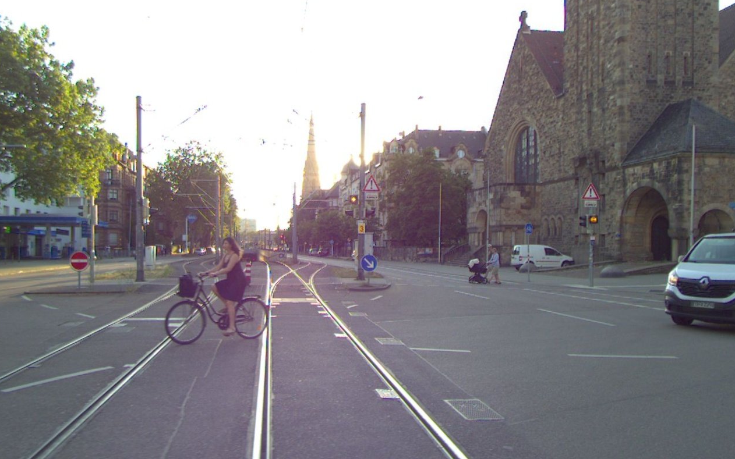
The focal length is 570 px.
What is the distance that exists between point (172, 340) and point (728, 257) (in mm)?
11275

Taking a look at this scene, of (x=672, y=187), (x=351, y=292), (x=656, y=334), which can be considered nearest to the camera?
(x=656, y=334)

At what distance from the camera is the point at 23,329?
372 inches

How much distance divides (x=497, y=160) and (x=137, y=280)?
141 feet

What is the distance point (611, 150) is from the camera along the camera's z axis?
1616 inches

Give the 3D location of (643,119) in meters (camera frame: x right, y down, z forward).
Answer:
(18.38, -7.05, 41.05)

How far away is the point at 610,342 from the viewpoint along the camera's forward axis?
957 cm

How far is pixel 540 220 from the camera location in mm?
50331

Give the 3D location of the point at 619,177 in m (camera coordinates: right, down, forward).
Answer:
(16.51, -3.31, 40.24)

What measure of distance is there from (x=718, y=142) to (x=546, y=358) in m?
34.0

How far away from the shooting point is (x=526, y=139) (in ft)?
178

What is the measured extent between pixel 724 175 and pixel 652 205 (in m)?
5.80

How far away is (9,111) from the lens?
1967 inches

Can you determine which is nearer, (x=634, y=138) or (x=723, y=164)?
(x=723, y=164)

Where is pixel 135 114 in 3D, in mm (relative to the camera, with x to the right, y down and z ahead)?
(-9647, -4622, 23085)

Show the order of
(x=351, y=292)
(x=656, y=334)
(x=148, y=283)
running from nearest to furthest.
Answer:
(x=656, y=334), (x=351, y=292), (x=148, y=283)

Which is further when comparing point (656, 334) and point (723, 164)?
point (723, 164)

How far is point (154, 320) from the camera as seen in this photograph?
10682 millimetres

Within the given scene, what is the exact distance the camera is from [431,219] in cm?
6459

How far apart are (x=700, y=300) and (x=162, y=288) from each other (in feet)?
49.2

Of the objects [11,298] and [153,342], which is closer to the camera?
[153,342]

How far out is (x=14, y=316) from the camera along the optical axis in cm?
1139

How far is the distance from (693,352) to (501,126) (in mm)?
50205
